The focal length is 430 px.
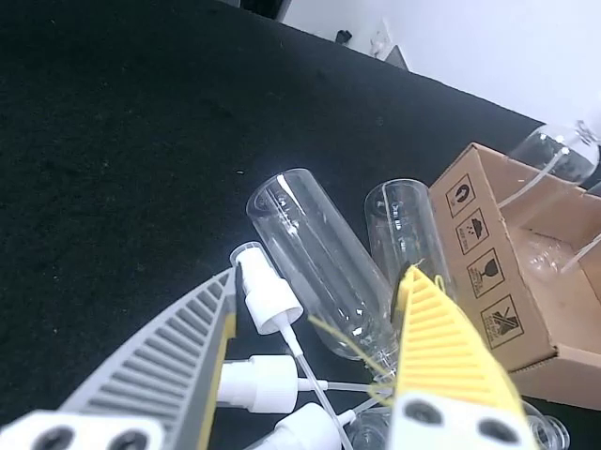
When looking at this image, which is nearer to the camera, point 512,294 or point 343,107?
point 512,294

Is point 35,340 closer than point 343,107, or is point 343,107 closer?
point 35,340

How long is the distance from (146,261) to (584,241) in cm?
34.0

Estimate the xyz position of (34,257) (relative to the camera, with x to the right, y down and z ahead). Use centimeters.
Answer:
(-10.7, 1.6, 17.9)

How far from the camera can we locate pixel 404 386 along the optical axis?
0.275ft

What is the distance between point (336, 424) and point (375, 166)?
190 mm

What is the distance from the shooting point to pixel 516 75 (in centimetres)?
99.1

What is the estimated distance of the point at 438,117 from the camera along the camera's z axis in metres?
0.399

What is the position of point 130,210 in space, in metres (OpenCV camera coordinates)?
(-0.078, -0.004, 0.210)

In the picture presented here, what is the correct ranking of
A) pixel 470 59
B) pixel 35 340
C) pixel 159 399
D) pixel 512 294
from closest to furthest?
pixel 159 399
pixel 35 340
pixel 512 294
pixel 470 59

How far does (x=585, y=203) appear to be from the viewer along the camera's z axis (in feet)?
1.070

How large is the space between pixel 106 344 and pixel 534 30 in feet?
3.651

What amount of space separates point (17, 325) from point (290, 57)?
0.281m

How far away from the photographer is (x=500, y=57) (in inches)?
41.09

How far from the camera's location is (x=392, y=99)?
0.384m

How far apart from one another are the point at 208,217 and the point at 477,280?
0.518 feet

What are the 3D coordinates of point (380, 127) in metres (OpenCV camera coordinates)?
(0.074, -0.074, 0.348)

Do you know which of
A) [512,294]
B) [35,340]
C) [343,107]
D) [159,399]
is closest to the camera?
[159,399]

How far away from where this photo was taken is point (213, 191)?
0.238 meters

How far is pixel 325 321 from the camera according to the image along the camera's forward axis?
19.5 centimetres

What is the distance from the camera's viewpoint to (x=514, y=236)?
336 mm

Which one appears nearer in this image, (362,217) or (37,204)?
(37,204)

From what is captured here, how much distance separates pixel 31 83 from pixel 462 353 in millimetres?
248
